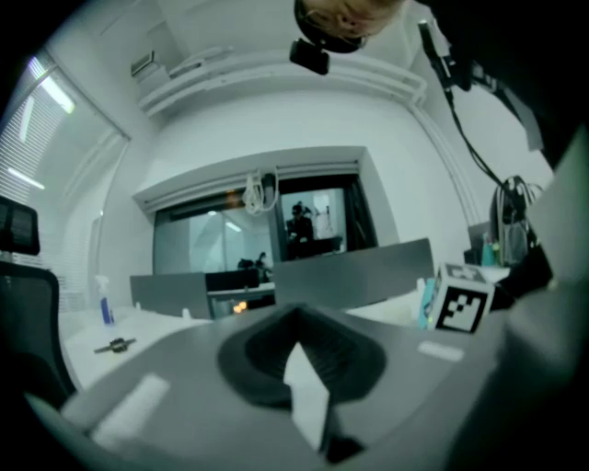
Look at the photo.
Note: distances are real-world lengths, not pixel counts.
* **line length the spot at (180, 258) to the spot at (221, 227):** 0.7 metres
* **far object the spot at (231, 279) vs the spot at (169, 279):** The spot at (231, 279)
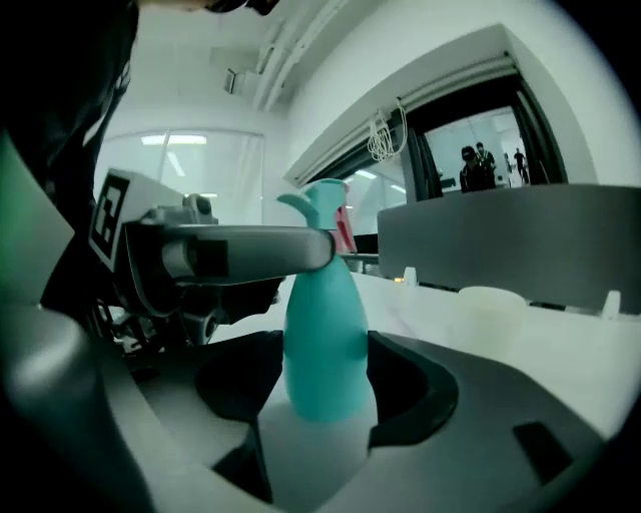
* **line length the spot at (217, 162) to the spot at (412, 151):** 1.8 metres
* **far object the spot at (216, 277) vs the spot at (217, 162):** The spot at (217, 162)
